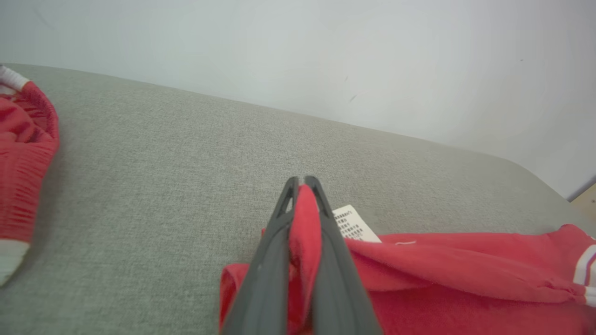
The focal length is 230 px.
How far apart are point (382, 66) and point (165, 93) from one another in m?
0.417

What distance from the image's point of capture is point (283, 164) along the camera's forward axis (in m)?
0.226

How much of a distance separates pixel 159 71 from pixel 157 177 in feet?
1.154

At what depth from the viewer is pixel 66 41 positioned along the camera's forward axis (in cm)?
36.0

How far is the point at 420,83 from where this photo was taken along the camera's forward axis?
0.514 m

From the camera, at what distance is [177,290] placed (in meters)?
0.121

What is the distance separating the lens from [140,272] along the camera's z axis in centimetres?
12.1

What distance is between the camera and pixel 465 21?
44.2 centimetres

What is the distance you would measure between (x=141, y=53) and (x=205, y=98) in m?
0.205

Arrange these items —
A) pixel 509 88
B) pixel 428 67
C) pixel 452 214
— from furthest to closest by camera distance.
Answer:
pixel 509 88 > pixel 428 67 > pixel 452 214

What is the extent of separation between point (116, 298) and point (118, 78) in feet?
1.014

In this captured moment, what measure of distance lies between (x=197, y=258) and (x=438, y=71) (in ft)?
1.968

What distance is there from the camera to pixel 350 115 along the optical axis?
539 millimetres

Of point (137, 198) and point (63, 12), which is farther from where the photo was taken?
point (63, 12)

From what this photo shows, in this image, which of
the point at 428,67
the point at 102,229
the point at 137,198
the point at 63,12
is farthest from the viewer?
the point at 428,67

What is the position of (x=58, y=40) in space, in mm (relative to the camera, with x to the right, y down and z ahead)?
(-408, -233, 357)

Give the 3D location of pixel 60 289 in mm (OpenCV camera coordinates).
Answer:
(-117, 55, 105)

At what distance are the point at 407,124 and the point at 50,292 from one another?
0.650 metres

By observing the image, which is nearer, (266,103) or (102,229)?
(102,229)

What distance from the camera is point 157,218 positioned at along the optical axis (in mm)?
145

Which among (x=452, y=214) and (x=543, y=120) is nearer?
(x=452, y=214)

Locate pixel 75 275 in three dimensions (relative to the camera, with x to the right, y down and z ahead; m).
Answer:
(-0.115, 0.051, 0.111)

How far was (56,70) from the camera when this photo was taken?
0.877 feet
